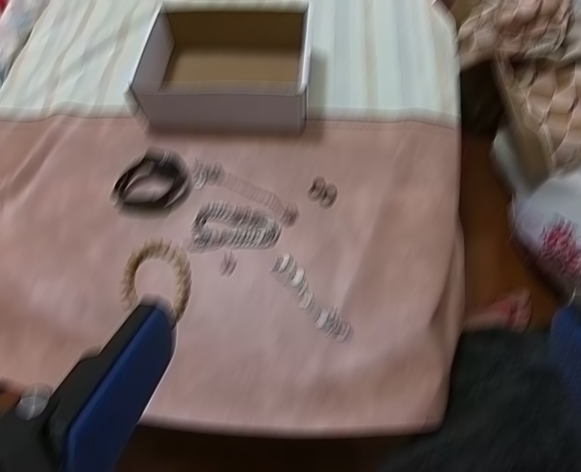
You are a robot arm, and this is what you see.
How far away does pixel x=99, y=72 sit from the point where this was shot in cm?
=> 51.8 cm
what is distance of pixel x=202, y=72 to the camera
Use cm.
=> 51.1 cm
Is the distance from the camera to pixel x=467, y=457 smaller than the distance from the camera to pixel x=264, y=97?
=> yes
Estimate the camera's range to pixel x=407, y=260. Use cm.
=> 42.5 cm
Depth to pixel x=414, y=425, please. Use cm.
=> 36.7 cm
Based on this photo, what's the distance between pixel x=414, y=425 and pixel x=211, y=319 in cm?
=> 20.4 cm
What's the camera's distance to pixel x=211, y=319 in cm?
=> 41.3 cm
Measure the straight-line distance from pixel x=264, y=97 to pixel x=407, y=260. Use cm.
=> 20.9 cm
